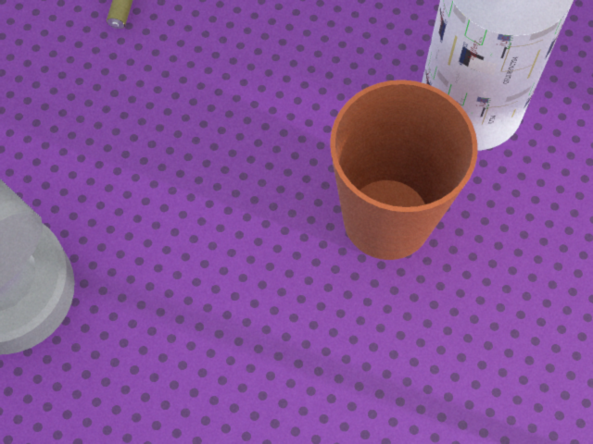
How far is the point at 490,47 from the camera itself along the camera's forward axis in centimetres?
62.0

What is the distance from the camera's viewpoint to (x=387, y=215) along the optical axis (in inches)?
24.03

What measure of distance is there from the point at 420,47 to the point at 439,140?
137 mm

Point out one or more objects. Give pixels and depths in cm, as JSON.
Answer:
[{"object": "cup", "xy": [399, 164], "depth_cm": 70.9}]

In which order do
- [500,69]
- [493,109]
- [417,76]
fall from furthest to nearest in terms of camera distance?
[417,76], [493,109], [500,69]

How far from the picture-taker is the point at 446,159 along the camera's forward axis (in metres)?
0.666

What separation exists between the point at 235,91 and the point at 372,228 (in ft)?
0.575

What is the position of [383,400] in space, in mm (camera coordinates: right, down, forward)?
(56, 116, 674)

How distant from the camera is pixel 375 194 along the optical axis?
0.725 meters

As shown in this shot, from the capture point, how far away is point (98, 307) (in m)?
0.697

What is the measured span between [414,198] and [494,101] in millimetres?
91

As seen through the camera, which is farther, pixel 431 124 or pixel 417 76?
pixel 417 76

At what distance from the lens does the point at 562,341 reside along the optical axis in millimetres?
690

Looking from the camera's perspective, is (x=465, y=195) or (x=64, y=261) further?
(x=465, y=195)

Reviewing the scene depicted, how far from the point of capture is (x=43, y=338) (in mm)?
681

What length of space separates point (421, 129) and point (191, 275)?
7.17 inches

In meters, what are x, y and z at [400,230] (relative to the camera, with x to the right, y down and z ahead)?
(0.064, 0.005, 0.639)

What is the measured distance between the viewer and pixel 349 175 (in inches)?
27.24
